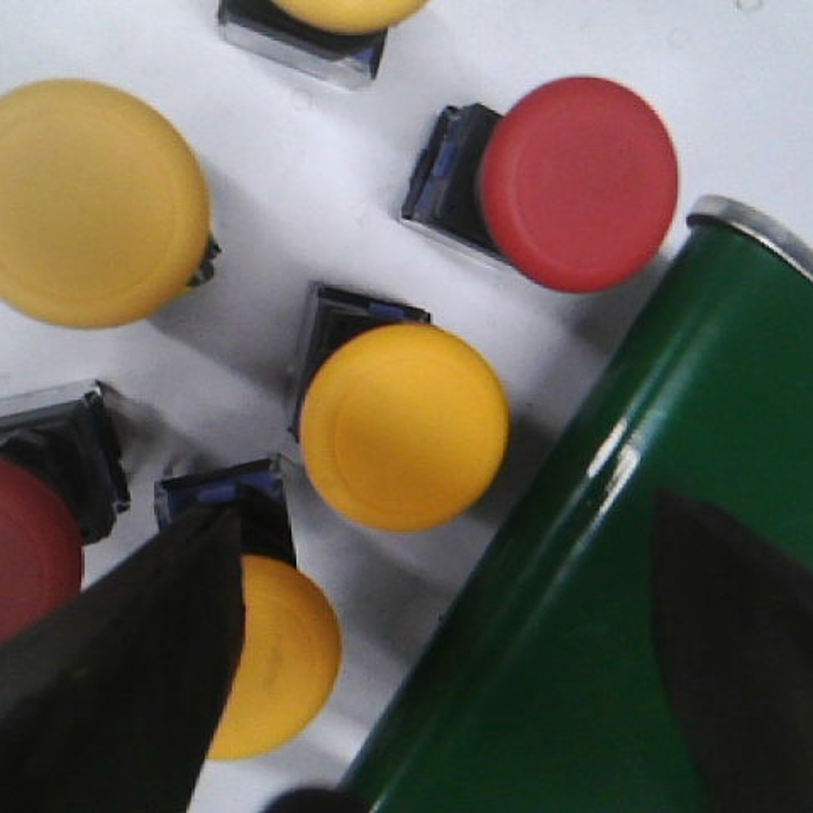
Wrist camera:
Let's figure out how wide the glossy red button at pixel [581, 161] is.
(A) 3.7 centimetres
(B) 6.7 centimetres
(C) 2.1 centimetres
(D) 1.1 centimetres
A
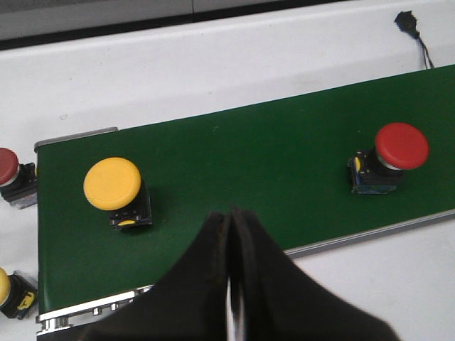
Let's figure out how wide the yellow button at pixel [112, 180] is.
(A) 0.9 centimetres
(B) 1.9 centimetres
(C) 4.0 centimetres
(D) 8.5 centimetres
C
